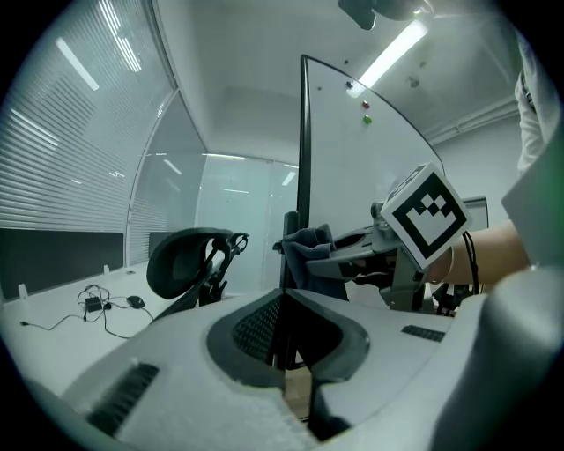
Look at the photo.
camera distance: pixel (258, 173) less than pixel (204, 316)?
No
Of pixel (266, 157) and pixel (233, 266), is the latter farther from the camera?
No
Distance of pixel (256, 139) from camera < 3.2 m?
Yes
